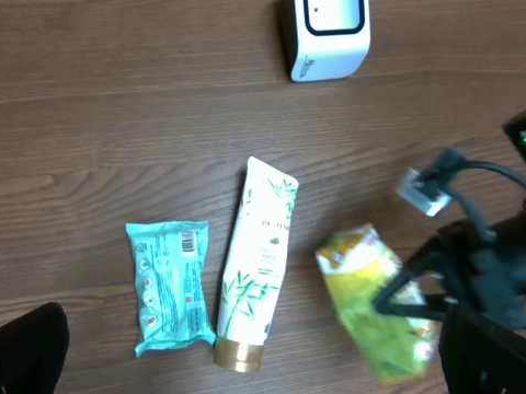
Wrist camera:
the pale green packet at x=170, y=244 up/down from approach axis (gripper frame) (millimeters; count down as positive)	+131
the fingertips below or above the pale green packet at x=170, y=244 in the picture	below
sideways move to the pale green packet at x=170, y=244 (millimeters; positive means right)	-79
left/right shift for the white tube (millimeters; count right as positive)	+7
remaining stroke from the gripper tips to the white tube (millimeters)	226
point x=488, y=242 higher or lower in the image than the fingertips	higher
